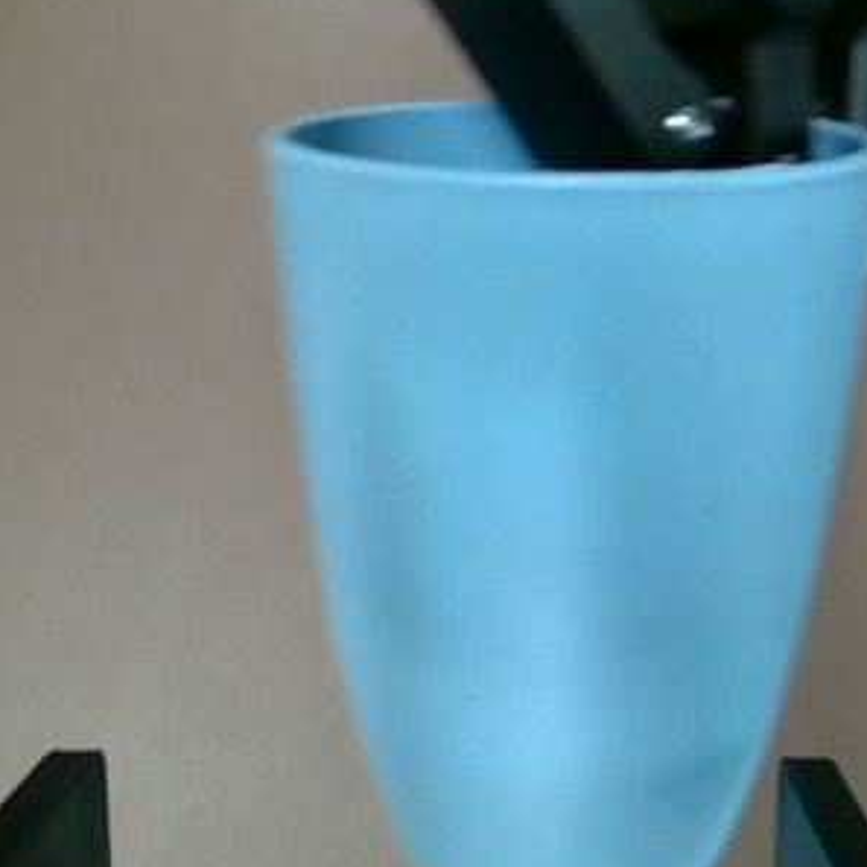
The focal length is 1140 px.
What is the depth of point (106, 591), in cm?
53.2
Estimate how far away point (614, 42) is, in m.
0.152
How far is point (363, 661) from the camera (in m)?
0.173
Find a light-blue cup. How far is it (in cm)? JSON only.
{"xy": [576, 378], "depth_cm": 14.5}
